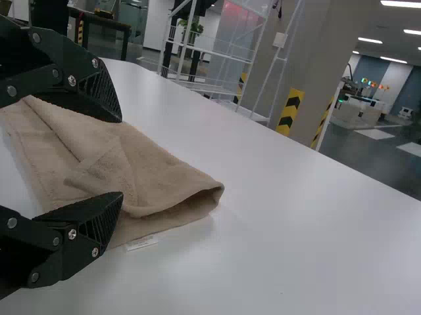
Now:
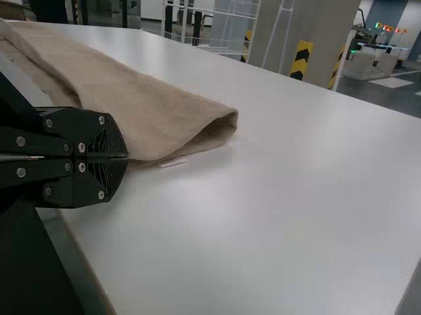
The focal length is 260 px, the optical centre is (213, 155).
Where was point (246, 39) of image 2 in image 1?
[241, 80]
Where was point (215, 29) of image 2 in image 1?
[212, 67]
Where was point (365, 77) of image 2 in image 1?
[351, 126]
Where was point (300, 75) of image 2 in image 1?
[289, 120]
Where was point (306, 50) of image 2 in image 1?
[297, 97]
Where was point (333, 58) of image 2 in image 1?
[322, 108]
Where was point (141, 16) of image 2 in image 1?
[143, 45]
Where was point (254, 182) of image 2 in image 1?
[226, 285]
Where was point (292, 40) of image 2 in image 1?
[284, 87]
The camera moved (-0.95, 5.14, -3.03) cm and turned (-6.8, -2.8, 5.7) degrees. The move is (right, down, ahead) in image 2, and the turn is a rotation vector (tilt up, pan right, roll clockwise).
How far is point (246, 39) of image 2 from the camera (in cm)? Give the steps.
Same point in image 1: (241, 80)
Lens distortion: small
Corrected for the turn = (241, 80) rotated by (6.8, 2.8, -5.7) degrees = (246, 41)
Parallax in y = 41 - 39 = 2 px, too small to triangulate
Estimated depth ≈ 266.8 cm
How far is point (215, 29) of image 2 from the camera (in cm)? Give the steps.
Same point in image 1: (212, 67)
Lens distortion: small
Corrected for the turn = (212, 67) rotated by (6.8, 2.8, -5.7) degrees = (214, 31)
Parallax in y = 31 - 29 = 2 px, too small to triangulate
Estimated depth ≈ 282.4 cm
